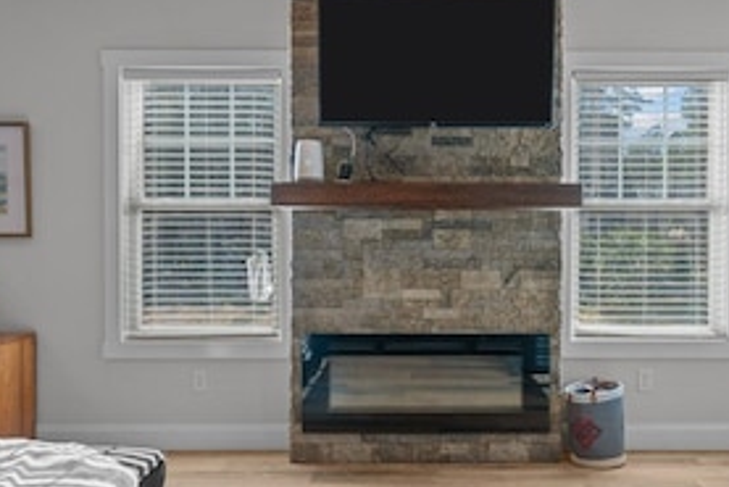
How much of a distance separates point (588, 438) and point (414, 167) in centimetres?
163

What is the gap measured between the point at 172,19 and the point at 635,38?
2.49m

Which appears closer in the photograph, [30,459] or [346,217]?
[30,459]

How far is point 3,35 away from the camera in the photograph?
16.2 ft

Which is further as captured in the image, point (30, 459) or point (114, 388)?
point (114, 388)

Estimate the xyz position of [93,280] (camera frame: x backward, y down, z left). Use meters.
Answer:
(-4.93, 0.19, 1.43)

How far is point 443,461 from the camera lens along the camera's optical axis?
4570mm

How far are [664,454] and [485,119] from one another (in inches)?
79.4

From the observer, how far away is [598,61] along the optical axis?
475 centimetres

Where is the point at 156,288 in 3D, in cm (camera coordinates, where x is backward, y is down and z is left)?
(-498, 24, 111)

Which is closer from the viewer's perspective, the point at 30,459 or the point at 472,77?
the point at 30,459

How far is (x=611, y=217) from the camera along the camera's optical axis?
4838 mm

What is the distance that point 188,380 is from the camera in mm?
4923

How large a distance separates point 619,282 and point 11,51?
11.5 ft

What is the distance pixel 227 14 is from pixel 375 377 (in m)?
2.09

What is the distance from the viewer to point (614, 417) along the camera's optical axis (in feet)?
14.7

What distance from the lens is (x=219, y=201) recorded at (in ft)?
16.2

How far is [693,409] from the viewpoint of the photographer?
4.77 meters

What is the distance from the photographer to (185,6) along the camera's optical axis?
4.88 meters

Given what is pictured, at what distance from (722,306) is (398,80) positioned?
7.02 feet

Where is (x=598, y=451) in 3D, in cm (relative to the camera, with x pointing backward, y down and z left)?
(-447, 105, -119)
